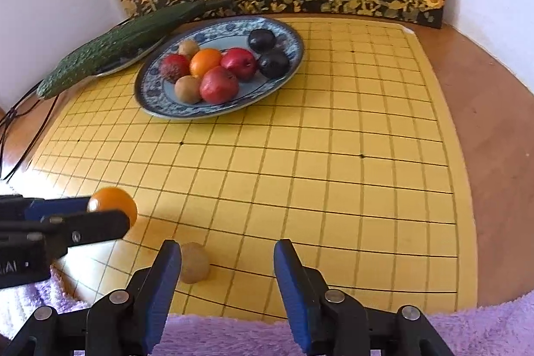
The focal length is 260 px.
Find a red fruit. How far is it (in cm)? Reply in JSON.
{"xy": [219, 86], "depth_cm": 19.9}
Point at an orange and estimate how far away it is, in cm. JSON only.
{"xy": [207, 59], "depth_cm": 22.2}
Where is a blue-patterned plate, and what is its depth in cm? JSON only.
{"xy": [155, 94], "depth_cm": 25.0}
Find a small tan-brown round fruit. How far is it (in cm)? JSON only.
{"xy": [196, 259], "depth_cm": 14.2}
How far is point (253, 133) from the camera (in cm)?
20.3
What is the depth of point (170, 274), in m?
0.097
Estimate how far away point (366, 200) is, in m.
0.152
